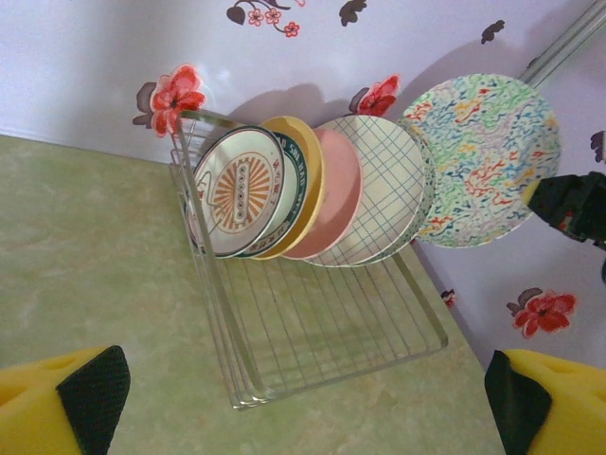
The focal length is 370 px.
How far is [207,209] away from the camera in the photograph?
0.522 meters

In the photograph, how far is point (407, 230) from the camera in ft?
1.681

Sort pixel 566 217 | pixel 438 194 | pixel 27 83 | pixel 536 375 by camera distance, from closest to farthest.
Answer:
pixel 536 375, pixel 566 217, pixel 27 83, pixel 438 194

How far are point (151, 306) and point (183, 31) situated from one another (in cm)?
33.4

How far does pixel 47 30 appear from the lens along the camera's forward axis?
0.404 metres

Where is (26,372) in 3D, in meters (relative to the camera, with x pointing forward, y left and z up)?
(0.075, 0.056, -0.030)

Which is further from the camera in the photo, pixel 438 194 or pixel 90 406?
pixel 438 194

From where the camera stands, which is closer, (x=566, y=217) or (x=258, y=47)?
(x=566, y=217)

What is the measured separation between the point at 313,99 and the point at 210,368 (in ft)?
1.399

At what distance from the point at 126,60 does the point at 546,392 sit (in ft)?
1.718

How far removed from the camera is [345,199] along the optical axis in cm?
52.5

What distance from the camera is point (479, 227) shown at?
513mm

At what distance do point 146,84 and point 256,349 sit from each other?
14.69 inches

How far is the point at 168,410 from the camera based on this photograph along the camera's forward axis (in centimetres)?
37.2

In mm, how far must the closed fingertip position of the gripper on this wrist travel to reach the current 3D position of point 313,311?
481

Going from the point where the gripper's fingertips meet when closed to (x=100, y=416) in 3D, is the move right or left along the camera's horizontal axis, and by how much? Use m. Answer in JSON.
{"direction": "left", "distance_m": 0.046}

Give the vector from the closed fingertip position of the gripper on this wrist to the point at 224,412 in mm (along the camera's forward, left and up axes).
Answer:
(306, 86, -171)

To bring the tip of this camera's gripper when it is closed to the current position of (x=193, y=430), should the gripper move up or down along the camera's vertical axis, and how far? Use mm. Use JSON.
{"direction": "down", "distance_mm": 176}

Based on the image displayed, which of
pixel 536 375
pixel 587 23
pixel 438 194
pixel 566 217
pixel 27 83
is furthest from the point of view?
pixel 587 23

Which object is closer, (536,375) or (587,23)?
(536,375)

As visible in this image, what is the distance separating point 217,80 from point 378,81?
0.267 meters

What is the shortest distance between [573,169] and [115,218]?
76.0 cm

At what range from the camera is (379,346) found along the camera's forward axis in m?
0.592

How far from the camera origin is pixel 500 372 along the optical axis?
8.7 centimetres

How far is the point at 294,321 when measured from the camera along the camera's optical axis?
20.99 inches

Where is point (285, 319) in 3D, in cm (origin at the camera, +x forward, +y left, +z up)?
(52.6, 2.5, -13.1)

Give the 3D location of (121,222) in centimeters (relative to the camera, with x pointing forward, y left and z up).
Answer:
(48.4, 23.7, 0.6)
